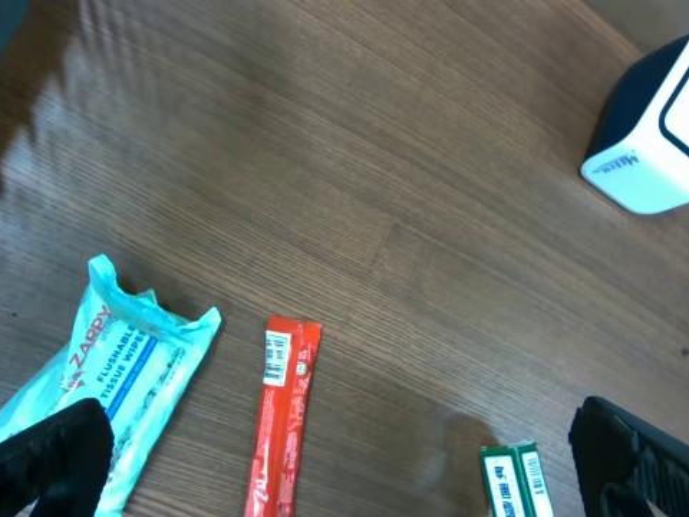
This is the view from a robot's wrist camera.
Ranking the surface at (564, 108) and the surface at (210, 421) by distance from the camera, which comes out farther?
surface at (564, 108)

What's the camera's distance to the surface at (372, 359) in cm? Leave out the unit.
32.1

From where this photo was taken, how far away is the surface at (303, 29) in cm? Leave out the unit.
33.0

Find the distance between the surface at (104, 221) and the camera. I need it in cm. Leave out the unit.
27.4

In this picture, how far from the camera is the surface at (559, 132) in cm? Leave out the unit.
40.0

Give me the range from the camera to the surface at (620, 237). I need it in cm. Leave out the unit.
41.1

